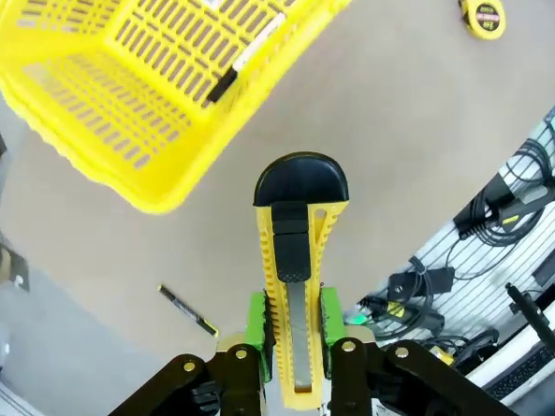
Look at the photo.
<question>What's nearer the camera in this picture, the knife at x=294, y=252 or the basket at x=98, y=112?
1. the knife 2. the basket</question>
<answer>1</answer>
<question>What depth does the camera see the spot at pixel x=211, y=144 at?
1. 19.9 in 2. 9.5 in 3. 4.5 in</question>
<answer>2</answer>
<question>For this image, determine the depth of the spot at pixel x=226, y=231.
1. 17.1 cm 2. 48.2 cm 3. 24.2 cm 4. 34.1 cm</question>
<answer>2</answer>
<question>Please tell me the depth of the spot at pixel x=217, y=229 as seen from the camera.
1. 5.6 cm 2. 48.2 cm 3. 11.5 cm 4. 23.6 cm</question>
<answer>2</answer>
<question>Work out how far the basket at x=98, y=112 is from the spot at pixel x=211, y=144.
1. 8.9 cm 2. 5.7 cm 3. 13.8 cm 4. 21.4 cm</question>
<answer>3</answer>
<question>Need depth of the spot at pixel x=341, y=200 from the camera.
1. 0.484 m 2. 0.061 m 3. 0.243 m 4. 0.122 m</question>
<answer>4</answer>
